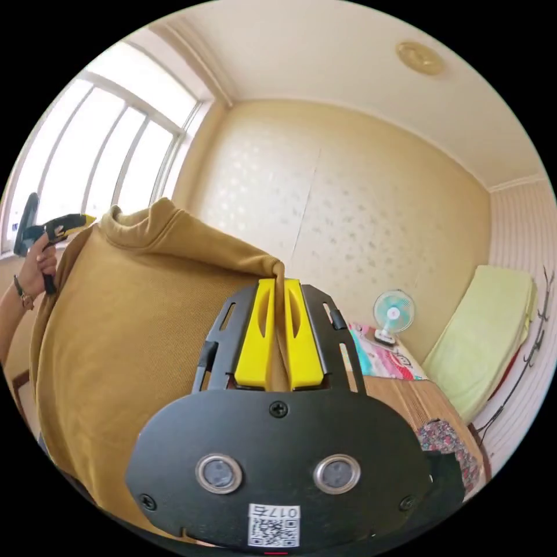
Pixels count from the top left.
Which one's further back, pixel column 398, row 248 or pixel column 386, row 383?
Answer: pixel column 398, row 248
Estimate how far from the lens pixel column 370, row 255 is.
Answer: Maybe 132 centimetres.
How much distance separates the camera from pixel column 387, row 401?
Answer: Roughly 57 centimetres from the viewpoint.
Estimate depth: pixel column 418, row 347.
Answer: Somewhere near 131 centimetres.
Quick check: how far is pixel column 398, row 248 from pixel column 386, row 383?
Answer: About 118 centimetres apart.
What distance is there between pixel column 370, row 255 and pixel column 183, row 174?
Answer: Roughly 197 centimetres.
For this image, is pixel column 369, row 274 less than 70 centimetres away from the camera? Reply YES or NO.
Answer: NO
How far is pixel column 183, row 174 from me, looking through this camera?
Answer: Roughly 125 centimetres from the viewpoint.
